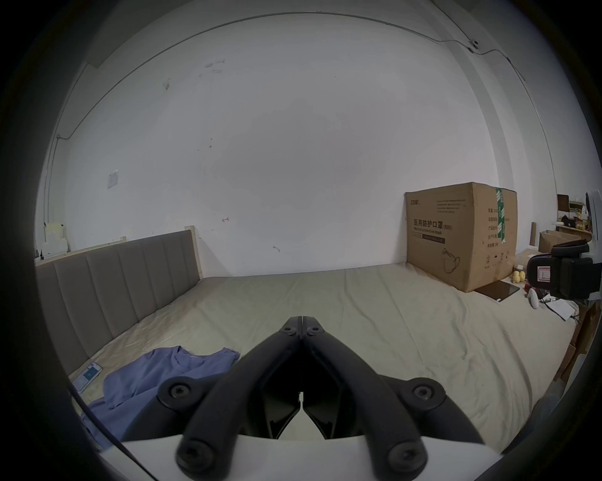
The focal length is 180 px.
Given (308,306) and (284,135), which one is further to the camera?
(284,135)

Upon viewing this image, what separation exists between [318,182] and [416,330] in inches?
37.27

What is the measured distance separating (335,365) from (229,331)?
0.596 metres

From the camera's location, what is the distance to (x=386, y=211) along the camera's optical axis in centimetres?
110.1

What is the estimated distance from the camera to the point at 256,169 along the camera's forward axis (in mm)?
1060

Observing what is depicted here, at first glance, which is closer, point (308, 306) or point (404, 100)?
point (308, 306)

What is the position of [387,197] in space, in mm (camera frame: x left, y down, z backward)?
(-580, -293, -1087)

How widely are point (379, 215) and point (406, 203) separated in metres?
0.232

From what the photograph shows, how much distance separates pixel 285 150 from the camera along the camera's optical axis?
104.1 centimetres

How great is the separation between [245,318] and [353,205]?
2.929 feet

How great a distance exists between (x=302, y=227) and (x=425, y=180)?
980mm

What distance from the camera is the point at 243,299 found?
78.4 cm

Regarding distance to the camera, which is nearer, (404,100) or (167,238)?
(167,238)

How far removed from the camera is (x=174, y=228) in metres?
1.109

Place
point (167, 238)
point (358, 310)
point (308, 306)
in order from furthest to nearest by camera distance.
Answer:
point (167, 238), point (308, 306), point (358, 310)

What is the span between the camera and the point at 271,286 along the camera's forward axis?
3.058 ft

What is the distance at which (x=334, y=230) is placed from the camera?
1.121 m

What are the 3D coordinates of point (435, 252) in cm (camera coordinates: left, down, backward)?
(-74.7, 6.5, -80.6)

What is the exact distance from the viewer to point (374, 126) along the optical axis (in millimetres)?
998

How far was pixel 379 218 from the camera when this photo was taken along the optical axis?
1.109 meters

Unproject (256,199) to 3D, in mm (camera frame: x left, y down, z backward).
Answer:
(287, -267, -1091)

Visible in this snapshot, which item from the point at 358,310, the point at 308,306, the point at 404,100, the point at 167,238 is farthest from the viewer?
the point at 404,100

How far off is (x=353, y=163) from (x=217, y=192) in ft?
3.003
